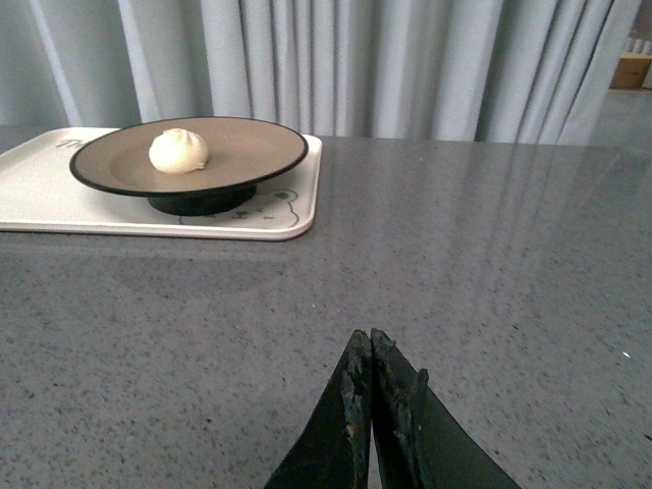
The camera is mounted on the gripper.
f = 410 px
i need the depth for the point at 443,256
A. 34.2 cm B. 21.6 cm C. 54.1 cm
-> A
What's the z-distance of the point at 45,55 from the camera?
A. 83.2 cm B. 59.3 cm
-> B
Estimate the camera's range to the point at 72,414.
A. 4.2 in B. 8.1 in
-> B
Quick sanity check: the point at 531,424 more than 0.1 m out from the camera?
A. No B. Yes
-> B
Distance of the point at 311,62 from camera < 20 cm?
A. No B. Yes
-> A
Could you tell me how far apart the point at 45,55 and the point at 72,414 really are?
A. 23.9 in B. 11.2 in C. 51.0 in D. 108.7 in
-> A
